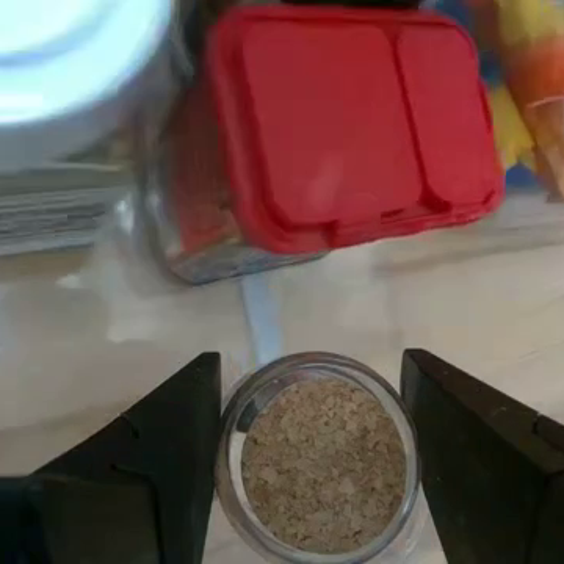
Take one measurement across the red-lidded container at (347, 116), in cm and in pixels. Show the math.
Real size: about 7.5 cm
Edge pixels: (163, 157), (483, 89)
Size in pixels = sqrt((483 - 163)^2 + (157 - 89)^2) = 327 px
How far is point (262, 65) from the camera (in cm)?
9.2
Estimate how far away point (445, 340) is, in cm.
21.3
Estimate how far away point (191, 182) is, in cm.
11.1
